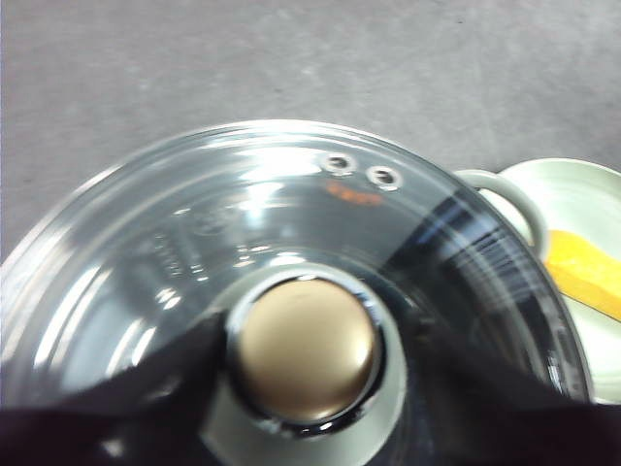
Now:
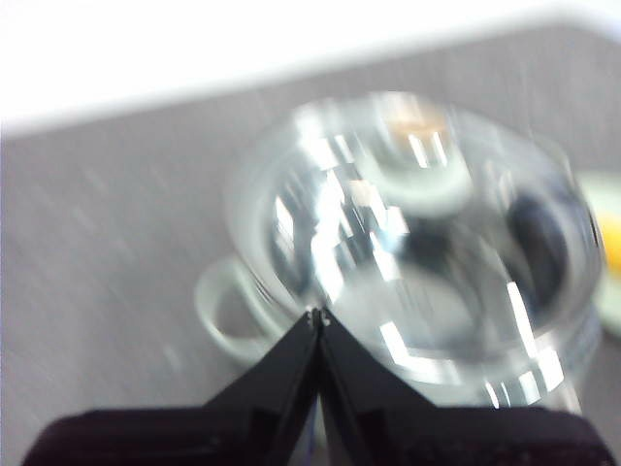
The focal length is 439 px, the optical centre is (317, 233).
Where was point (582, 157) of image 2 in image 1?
[531, 99]
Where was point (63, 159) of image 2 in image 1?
out of view
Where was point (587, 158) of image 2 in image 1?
[536, 100]
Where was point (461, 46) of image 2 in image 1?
out of view
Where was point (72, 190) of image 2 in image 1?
out of view
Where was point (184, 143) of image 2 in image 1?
out of view
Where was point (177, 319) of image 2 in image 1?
out of view
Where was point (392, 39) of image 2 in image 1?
out of view
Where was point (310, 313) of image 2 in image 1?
on the gripper
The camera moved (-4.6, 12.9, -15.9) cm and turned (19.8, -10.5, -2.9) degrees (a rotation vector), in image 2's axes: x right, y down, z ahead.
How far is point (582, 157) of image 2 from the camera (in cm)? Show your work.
Same point in image 1: (531, 99)
Lens distortion: small
Corrected for the turn = (531, 99) rotated by (-19.8, 10.5, 2.9) degrees = (633, 263)
Parallax in y = 263 - 157 = 106 px
Pixels from centre = 263 - 233 = 30 px
Depth = (focal length × move down - pixels from centre × move ahead) / parallax = (439 × 12.9 - 30 × (-15.9)) / 106 = (5663.1 - (-477)) / 106 = 6140.1 / 106 = 57.9 cm
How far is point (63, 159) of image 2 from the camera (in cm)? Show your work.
Same point in image 1: out of view, so can't triangulate
Estimated depth ≈ 62.9 cm
